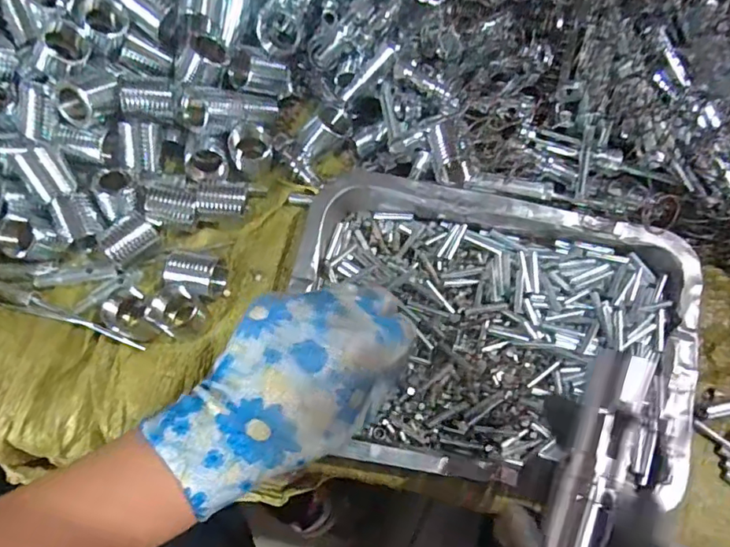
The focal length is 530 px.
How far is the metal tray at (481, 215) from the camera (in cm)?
33.9
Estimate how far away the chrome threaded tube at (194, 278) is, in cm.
35.4
